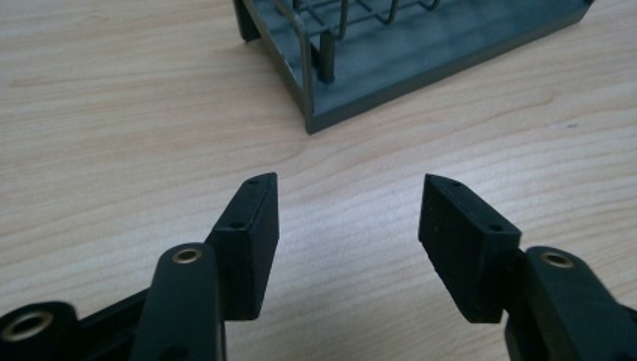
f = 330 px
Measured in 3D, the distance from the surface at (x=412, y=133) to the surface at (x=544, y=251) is 11.7 cm.
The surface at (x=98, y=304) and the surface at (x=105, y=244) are 2.5 cm apart.
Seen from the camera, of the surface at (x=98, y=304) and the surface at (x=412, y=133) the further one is the surface at (x=412, y=133).
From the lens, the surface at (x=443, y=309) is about 13.0 cm away.
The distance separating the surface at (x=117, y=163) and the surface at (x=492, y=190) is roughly 18.5 cm.
